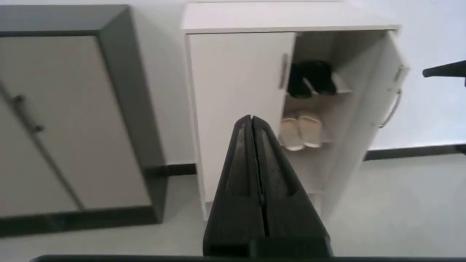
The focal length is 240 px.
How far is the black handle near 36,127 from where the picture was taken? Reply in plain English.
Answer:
The range from the camera to the black handle near 36,127 is 63.6 centimeters.
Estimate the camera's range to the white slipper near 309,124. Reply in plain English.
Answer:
From the viewpoint of this photo, the white slipper near 309,124 is 91.3 centimeters away.
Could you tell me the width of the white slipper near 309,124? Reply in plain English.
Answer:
A gripper closing on the white slipper near 309,124 needs an opening of about 8.3 centimeters.
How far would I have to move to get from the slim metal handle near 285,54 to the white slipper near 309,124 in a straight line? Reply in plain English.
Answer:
The distance of the slim metal handle near 285,54 from the white slipper near 309,124 is about 41.0 centimeters.
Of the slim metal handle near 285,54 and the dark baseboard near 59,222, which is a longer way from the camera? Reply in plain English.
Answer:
Between the slim metal handle near 285,54 and the dark baseboard near 59,222, the object deeper in the scene is the dark baseboard.
